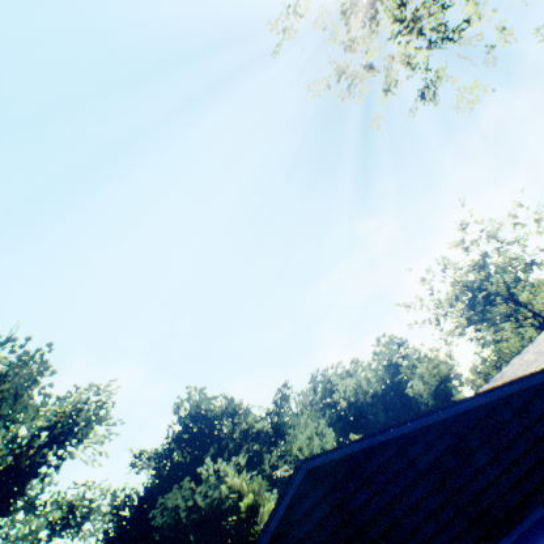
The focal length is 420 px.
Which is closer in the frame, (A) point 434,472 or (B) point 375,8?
(A) point 434,472

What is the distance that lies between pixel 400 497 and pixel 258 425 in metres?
45.0

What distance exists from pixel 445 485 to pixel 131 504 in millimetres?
51319

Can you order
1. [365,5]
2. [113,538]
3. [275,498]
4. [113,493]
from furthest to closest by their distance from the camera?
[113,493]
[113,538]
[275,498]
[365,5]

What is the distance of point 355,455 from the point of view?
8.86 metres

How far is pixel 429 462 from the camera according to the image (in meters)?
8.23

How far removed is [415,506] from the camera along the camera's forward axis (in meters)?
8.07

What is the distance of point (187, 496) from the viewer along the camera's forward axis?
4174cm

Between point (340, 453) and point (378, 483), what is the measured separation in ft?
3.20

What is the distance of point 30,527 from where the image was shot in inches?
1231

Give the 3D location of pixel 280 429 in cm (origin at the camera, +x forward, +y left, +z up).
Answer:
(5463, -131, -2014)

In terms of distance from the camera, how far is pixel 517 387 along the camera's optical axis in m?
7.58

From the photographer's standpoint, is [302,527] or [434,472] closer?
[434,472]

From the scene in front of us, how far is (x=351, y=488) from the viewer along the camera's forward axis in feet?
28.4

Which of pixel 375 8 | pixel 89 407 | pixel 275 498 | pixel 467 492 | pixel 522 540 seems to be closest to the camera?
pixel 467 492

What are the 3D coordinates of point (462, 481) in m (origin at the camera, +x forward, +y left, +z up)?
(7.88, -3.63, -3.96)

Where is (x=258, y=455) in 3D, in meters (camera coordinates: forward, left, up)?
(49.60, 1.39, -21.23)

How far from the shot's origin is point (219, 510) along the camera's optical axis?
38.4 m

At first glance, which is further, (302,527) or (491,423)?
(302,527)

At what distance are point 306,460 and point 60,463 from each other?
96.3 feet

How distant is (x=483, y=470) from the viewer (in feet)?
25.6

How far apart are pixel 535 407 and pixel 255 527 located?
31.7 meters

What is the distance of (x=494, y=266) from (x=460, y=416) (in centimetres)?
4315
